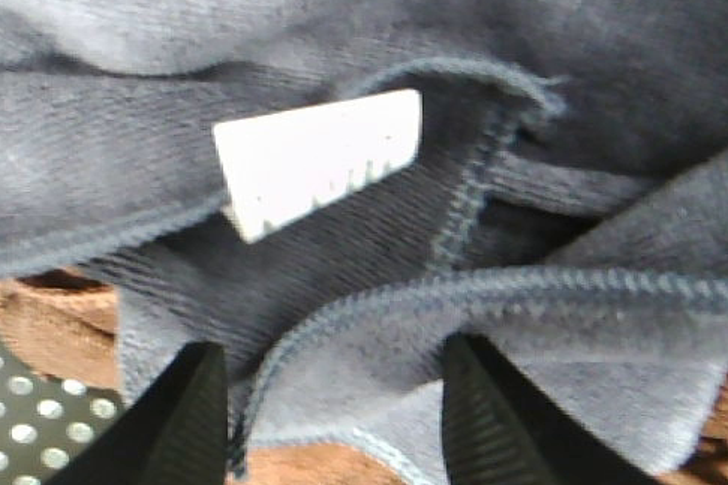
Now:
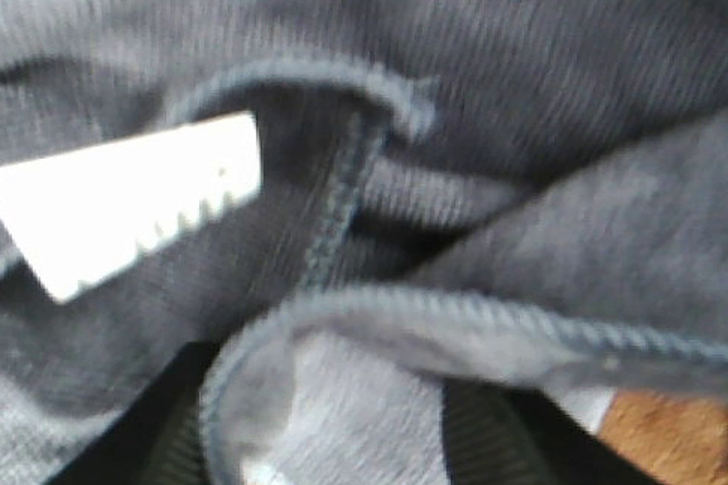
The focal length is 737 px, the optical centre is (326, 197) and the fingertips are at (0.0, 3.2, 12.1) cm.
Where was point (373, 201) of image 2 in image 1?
[503, 192]
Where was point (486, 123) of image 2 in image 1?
[610, 123]
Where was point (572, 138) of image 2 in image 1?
[694, 137]
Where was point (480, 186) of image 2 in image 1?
[602, 181]
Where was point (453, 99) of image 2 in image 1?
[581, 100]
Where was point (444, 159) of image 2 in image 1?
[569, 156]
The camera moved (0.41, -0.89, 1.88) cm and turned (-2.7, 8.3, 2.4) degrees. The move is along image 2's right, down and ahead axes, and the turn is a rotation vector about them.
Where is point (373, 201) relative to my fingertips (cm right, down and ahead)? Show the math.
Same point in image 1: (503, 192)
Lens distortion: small
With the camera's turn undone = (503, 192) rotated by (2.7, -8.3, -2.4) degrees = (392, 153)
Parallax in y = 153 - 201 = -48 px
Pixels from centre = 153 - 197 = -44 px
Depth = (focal length * move down - pixels from centre * move ahead) / parallax = (737 * (-0.89) - (-44) * 1.88) / (-48) = (-655.93 - (-82.72)) / (-48) = -573.21 / (-48) = 11.9 cm
Right of the camera = (x - centre x) * depth / focal length = (373 - 326) * 11.9 / 737 = 0.8 cm
Down from the camera = (y - centre y) * depth / focal length = (201 - 197) * 11.9 / 737 = 0.1 cm
Offset = (right, down, depth) - fingertips = (0.8, 0.1, 11.9) - (0.0, 3.2, 12.1) = (0.8, -3.1, -0.2) cm
Between the fingers? no
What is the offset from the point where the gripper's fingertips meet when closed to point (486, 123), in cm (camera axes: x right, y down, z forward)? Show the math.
Same point in image 1: (610, 123)
Lens distortion: small
With the camera's turn undone = (610, 123) rotated by (2.7, -8.3, -2.4) degrees = (491, 82)
Parallax in y = 82 - 123 = -41 px
Pixels from centre = 82 - 197 = -115 px
Depth = (focal length * move down - pixels from centre * move ahead) / parallax = (737 * (-0.89) - (-115) * 1.88) / (-41) = (-655.93 - (-216.2)) / (-41) = -439.73 / (-41) = 10.7 cm
Right of the camera = (x - centre x) * depth / focal length = (486 - 326) * 10.7 / 737 = 2.3 cm
Down from the camera = (y - centre y) * depth / focal length = (123 - 197) * 10.7 / 737 = -1.1 cm
Offset = (right, down, depth) - fingertips = (2.3, -1.1, 10.7) - (0.0, 3.2, 12.1) = (2.3, -4.3, -1.4) cm
Between the fingers? no
